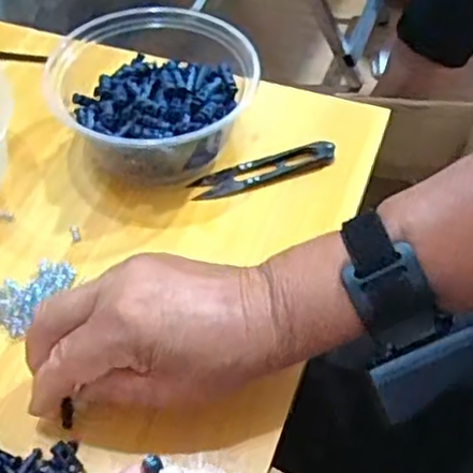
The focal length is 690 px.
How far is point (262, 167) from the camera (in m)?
0.47
